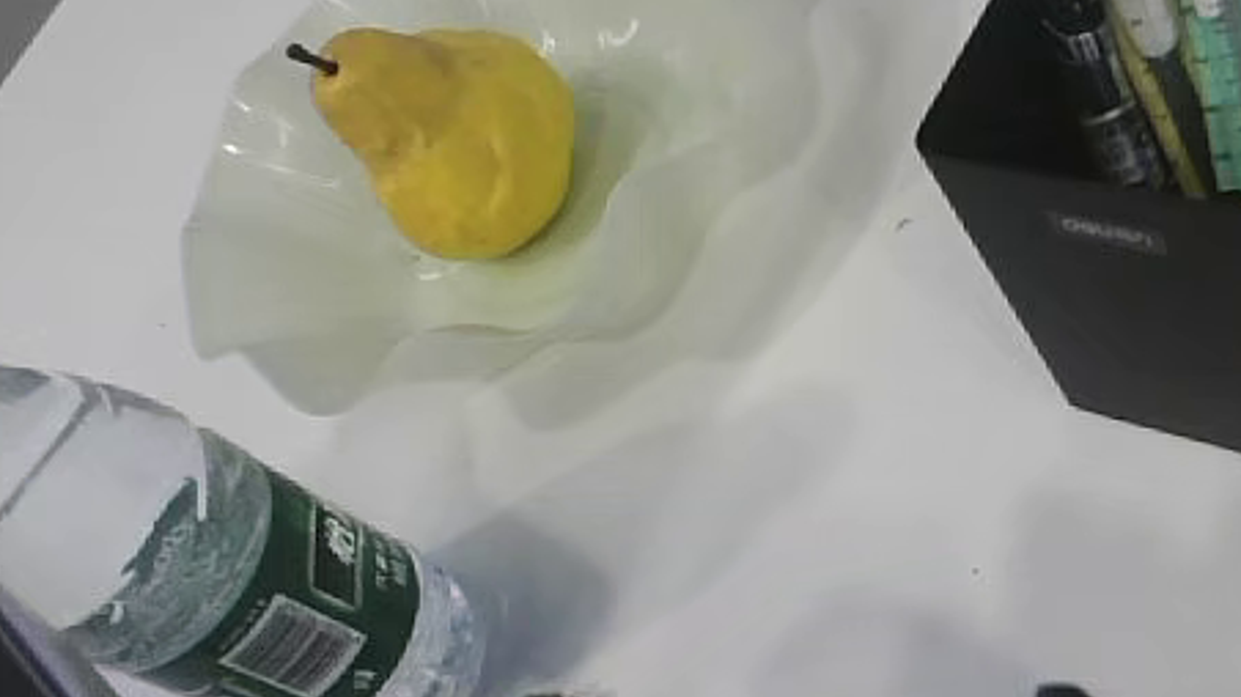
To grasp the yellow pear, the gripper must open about 70mm.
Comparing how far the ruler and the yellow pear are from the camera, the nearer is the ruler.
